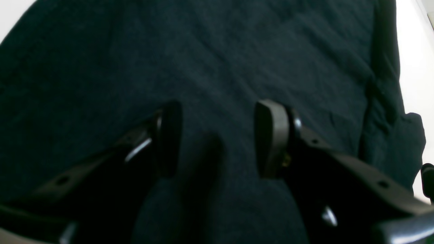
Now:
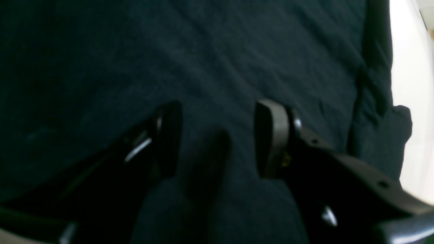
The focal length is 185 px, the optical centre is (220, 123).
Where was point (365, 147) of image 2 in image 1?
[376, 155]
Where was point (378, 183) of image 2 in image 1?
on the gripper
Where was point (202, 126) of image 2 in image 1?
[223, 141]
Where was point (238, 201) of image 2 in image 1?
[256, 208]
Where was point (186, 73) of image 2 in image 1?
[208, 95]
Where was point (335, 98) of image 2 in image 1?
[344, 109]
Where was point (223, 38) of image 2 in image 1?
[240, 62]
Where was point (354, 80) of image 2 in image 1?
[363, 90]
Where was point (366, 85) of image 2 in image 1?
[375, 95]
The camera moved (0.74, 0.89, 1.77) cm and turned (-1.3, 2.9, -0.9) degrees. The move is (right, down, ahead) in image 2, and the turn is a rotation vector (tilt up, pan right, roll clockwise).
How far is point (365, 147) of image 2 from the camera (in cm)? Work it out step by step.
Match in image 1: (376, 155)
Lens distortion: small
Without the rotation = (376, 155) rotated by (1.3, -2.9, 0.9) degrees = (360, 152)
Shift in x = 360 - 365 = -5 px, too small to triangulate
Depth by eye ≈ 22.5 cm
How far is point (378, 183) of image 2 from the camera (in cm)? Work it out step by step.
Match in image 1: it moves with the camera, so can't triangulate
Depth by eye ≈ 5.4 cm
